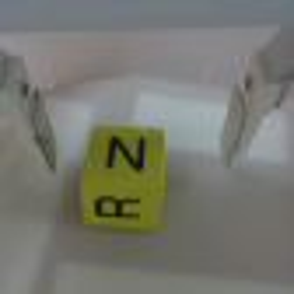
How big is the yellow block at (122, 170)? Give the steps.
Physical size ≈ 4.4 cm
Edges: (122, 127), (122, 225)
Size in the image = 225 - 127 = 98 px
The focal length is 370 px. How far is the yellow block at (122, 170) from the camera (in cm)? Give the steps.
Depth = focal length × physical size / size in the image = 370 × 4.4 / 98 = 16.6 cm
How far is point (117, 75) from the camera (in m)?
0.253
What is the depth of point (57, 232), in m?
0.170
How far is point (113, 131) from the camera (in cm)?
16.6
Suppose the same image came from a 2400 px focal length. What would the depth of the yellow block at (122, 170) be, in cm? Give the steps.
Depth = focal length × physical size / size in the image = 2400 × 4.4 / 98 = 107.8 cm
